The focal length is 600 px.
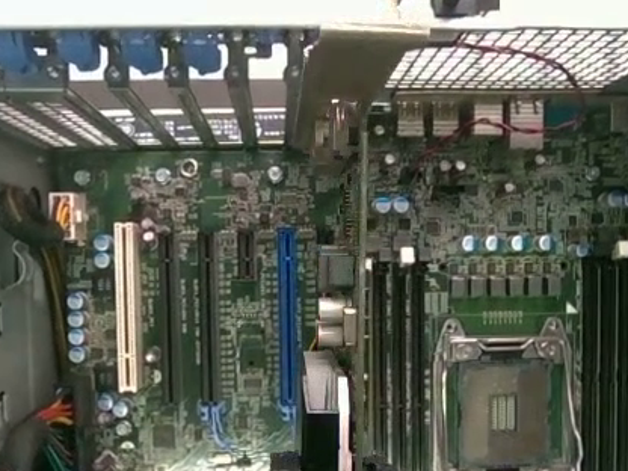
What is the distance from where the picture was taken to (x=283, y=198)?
0.316 meters

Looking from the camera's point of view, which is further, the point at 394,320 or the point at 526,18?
the point at 394,320

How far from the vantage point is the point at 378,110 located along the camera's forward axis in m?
0.295

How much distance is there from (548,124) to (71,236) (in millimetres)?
247

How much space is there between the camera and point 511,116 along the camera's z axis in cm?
29.4

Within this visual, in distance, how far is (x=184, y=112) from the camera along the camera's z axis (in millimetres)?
242

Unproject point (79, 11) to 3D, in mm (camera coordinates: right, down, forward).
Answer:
(-63, -60, 164)

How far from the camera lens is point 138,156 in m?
0.312

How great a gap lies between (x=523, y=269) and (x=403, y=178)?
81mm

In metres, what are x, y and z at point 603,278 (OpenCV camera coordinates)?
(0.155, 0.023, 0.319)

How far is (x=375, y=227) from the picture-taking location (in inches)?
12.48

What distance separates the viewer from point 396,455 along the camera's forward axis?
309 mm

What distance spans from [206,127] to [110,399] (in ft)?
0.481

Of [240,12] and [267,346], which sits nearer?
[240,12]

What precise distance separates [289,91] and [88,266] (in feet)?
0.506

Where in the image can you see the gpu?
[344, 424]

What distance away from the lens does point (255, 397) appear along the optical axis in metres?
0.308
